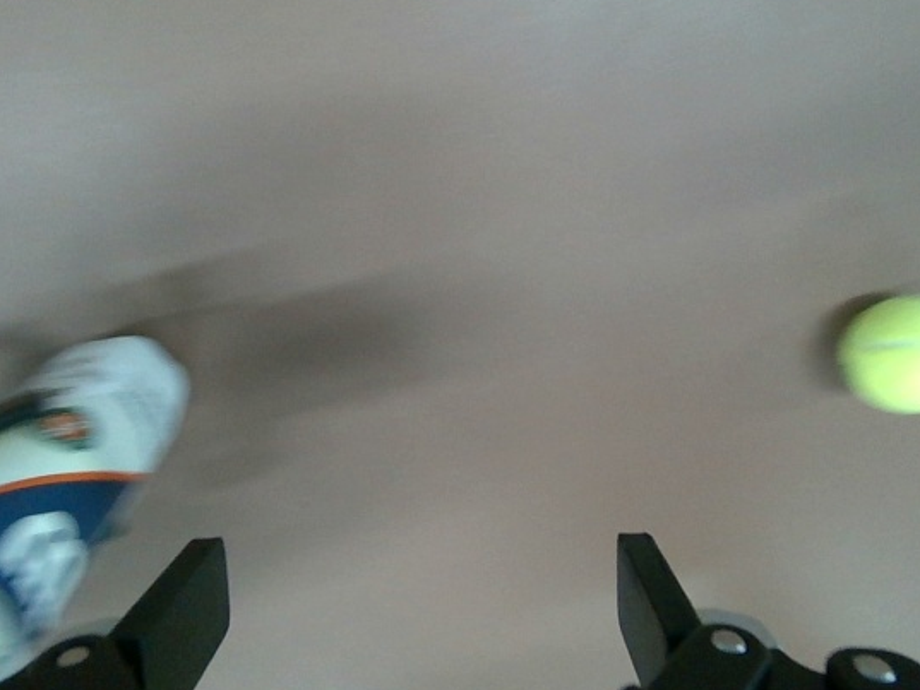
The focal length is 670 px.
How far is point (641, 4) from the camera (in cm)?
34.4
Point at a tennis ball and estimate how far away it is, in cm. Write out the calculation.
Location: (914, 353)
Opposite edges: (913, 297), (913, 413)
Size in pixels = 413 - 297 = 116 px
Physical size: about 6.8 cm
Depth = focal length * physical size / size in pixels = 670 * 6.8 / 116 = 39.3 cm
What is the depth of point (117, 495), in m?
0.296
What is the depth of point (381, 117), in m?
0.360
